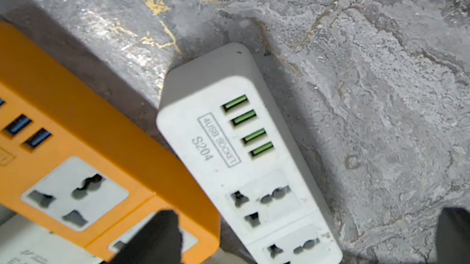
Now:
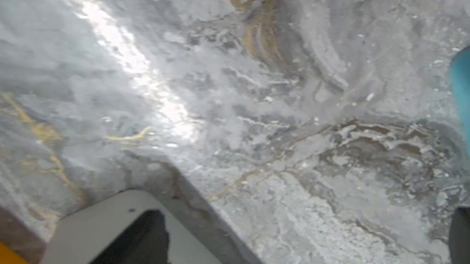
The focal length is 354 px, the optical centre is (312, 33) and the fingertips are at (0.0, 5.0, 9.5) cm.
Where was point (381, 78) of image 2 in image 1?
out of view
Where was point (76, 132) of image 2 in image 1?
out of view
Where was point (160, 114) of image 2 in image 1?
out of view
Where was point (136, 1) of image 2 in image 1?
out of view
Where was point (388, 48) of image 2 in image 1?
out of view
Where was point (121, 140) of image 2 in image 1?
[214, 0]
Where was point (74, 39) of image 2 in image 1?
out of view
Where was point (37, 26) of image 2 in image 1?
out of view
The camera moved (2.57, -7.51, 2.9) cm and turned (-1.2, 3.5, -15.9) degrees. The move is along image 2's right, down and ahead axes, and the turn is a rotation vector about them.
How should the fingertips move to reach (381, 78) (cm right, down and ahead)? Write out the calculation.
Same point in image 1: out of view, so can't triangulate
Depth: about 15.3 cm
Right of the camera = (x - centre x) * depth / focal length = (381 - 312) * 15.3 / 354 = 3.0 cm
Down from the camera = (y - centre y) * depth / focal length = (78 - 33) * 15.3 / 354 = 1.9 cm
From the fingertips = (right, down, depth) - fingertips = (3.0, 1.9, 15.3) - (0.0, 5.0, 9.5) = (3.0, -3.1, 5.8) cm
Between the fingers? no
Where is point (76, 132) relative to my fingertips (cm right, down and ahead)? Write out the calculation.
Same point in image 1: out of view, so can't triangulate
Depth: about 14.2 cm
Right of the camera: about -9.5 cm
Down from the camera: about 3.7 cm
From the fingertips = (right, down, depth) - fingertips = (-9.5, 3.7, 14.2) - (0.0, 5.0, 9.5) = (-9.5, -1.3, 4.7) cm
Between the fingers? no
